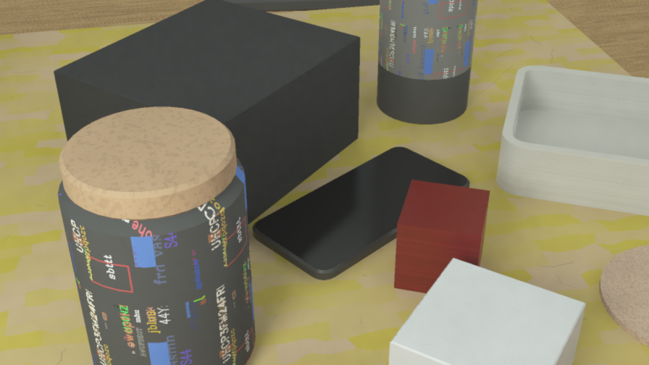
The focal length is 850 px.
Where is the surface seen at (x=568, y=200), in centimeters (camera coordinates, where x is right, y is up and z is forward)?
(16.9, -1.2, 58.6)

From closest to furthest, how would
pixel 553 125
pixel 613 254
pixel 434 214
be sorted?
pixel 434 214, pixel 613 254, pixel 553 125

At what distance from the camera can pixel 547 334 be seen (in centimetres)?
41.8

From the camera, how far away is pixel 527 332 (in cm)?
41.9

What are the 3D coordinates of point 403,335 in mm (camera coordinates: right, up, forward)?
(39, -76, 418)

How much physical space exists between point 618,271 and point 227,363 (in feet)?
0.816

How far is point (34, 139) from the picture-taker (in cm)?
66.4

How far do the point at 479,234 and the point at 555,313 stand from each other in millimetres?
68

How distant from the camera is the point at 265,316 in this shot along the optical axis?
493 millimetres

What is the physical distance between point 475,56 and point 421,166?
21.6 centimetres

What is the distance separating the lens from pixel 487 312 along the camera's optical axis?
1.417ft

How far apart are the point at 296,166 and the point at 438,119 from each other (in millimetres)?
145

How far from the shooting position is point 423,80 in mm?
660

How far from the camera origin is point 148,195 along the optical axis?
0.366 m

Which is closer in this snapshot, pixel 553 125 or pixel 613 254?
pixel 613 254

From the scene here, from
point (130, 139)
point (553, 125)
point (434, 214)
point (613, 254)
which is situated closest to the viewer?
point (130, 139)

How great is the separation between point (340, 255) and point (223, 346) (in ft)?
0.404

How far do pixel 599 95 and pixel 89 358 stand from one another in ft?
1.435

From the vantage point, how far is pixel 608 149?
642mm

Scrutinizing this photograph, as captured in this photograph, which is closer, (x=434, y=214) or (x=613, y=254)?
(x=434, y=214)

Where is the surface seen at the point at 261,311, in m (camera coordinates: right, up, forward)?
(-0.037, -0.075, 0.497)

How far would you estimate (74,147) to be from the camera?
0.398 m

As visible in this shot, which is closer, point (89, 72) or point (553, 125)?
point (89, 72)
